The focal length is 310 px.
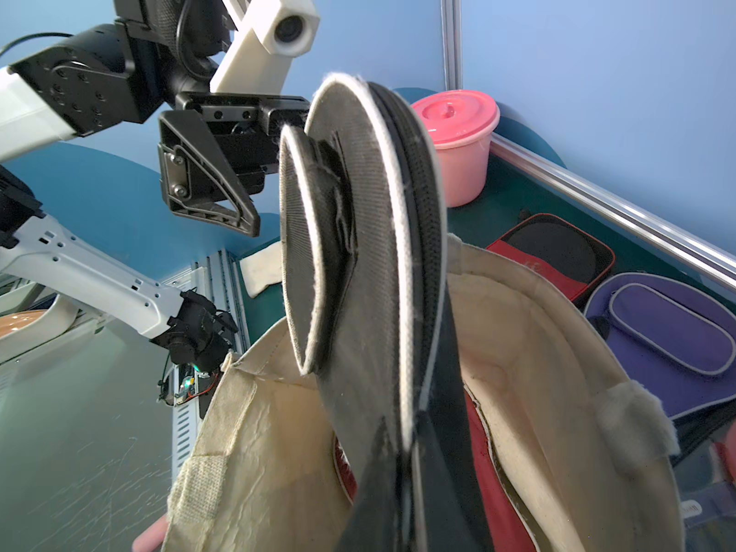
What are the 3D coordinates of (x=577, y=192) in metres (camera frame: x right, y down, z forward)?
(0.422, -0.157, 0.590)

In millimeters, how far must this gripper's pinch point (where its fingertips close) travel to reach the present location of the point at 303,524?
307

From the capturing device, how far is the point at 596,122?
53.0 centimetres

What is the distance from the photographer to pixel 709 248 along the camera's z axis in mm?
430

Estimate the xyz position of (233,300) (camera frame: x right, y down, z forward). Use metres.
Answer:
(-0.306, 0.050, 0.733)

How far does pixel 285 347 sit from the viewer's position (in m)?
0.285

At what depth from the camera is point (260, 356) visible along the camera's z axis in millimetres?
276

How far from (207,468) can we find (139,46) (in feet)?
0.986

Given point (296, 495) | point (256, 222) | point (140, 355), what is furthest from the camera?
point (140, 355)

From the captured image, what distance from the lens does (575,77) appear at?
1.726 feet

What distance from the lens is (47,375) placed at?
28.96 inches

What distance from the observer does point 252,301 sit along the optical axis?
0.721 meters

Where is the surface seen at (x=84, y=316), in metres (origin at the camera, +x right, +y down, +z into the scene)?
(-0.711, 0.093, 0.831)

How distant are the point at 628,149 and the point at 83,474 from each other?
3.494ft

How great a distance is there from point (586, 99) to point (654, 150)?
143 millimetres

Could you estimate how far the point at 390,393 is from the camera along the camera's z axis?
85 millimetres

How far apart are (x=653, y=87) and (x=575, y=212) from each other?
0.778ft

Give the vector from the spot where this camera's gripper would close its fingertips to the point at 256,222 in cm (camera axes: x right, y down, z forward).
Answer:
(-7.9, -8.0, 10.9)

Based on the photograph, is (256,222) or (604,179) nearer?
(256,222)

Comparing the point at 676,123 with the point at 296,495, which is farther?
the point at 676,123

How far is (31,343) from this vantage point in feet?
2.641

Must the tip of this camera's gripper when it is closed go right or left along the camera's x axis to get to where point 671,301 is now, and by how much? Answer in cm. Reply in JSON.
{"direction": "right", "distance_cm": 46.2}

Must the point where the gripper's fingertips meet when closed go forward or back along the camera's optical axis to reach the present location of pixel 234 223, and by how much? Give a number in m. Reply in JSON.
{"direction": "forward", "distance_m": 0.116}

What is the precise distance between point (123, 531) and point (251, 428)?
0.407 meters

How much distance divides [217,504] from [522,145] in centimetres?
80.1

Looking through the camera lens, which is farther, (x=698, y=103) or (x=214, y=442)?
(x=698, y=103)

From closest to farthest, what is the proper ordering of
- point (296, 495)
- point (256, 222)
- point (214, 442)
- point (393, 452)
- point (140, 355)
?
point (393, 452) < point (256, 222) < point (214, 442) < point (296, 495) < point (140, 355)
